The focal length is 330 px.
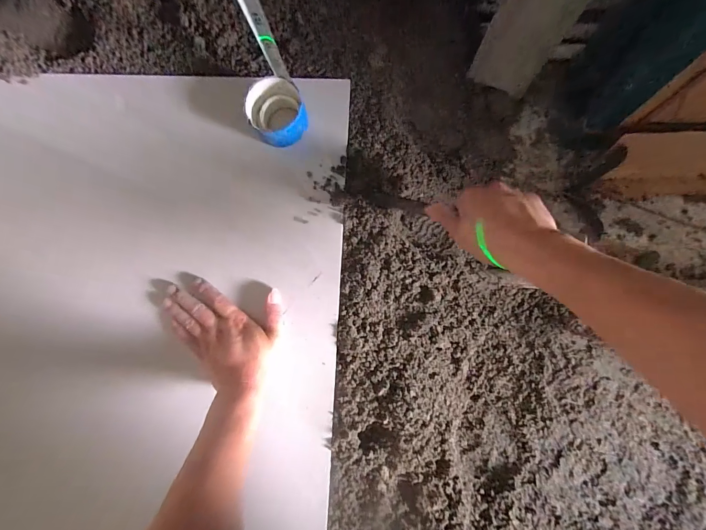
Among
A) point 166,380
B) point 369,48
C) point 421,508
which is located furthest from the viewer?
point 166,380

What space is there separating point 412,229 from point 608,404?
37.6 cm

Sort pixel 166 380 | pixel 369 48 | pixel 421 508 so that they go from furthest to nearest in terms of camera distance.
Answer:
pixel 166 380
pixel 369 48
pixel 421 508

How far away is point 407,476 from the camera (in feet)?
1.417

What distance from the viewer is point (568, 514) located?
0.462 metres

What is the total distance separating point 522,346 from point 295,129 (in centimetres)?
43.7

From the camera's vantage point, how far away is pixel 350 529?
422 millimetres

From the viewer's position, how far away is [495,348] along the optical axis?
48.0 cm

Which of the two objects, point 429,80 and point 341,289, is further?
point 429,80

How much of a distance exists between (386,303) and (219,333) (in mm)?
216

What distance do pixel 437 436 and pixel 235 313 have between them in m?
0.317

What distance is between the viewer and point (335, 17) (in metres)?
0.461

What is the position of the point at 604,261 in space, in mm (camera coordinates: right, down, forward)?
(215, -3, 282)

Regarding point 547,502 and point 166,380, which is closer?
point 547,502

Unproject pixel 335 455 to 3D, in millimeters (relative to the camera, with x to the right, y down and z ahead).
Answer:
(-23, 245, 425)

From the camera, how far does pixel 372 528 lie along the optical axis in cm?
42.1

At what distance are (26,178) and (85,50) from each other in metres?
0.437

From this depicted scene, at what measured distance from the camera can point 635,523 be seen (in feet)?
1.507

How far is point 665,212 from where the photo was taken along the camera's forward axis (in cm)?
48.6

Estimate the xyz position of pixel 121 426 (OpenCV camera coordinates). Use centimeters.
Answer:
(-109.7, 76.4, 156.0)

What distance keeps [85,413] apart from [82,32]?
157.7cm

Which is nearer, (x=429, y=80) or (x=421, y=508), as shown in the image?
(x=421, y=508)

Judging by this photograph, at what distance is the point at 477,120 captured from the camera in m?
0.496
